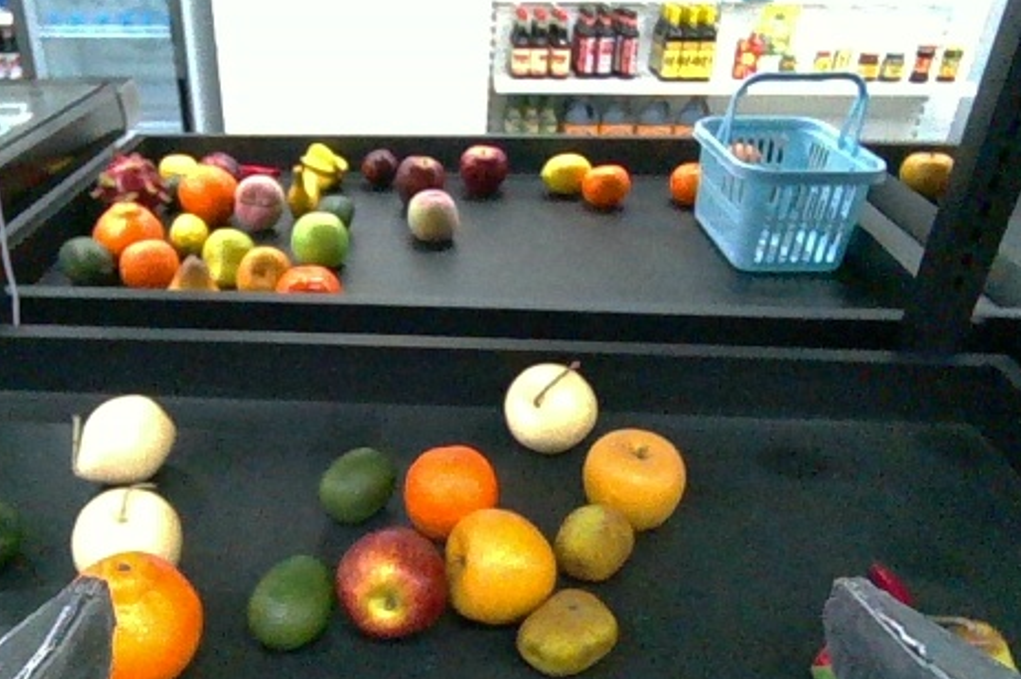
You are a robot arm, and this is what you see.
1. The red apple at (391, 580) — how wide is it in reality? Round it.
I'd put it at 8 cm.
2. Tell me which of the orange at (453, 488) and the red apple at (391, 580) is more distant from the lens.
The orange lies farther out.
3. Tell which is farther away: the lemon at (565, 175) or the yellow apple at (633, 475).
It's the lemon.
